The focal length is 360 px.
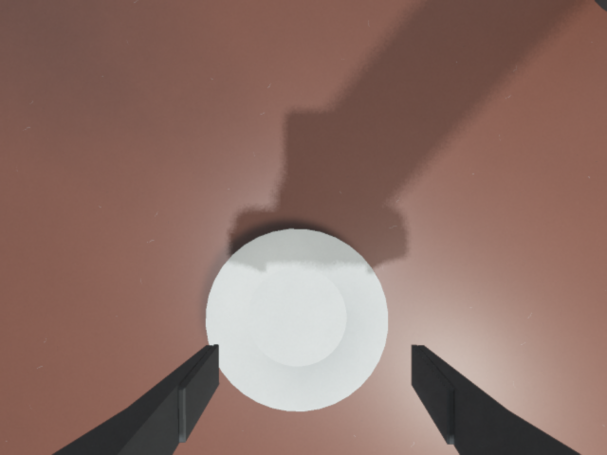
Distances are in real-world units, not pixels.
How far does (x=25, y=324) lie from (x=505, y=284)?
0.434 m

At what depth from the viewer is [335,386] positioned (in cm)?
30.5

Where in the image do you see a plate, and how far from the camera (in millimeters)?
(297, 319), 315 millimeters

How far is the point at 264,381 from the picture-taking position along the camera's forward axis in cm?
30.8

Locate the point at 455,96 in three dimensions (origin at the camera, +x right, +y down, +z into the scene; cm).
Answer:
(13.5, -11.6, 31.5)

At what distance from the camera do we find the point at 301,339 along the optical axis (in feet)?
1.032

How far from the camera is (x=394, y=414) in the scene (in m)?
0.316

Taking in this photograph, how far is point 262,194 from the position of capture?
1.048 feet

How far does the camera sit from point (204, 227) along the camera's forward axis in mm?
321

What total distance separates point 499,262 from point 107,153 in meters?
0.364

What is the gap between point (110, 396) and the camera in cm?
32.3

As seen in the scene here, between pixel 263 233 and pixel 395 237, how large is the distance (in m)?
0.118

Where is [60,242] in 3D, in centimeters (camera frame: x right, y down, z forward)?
(-22.2, 1.3, 32.4)

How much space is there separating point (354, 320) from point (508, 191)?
177 mm

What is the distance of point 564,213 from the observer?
0.312 m
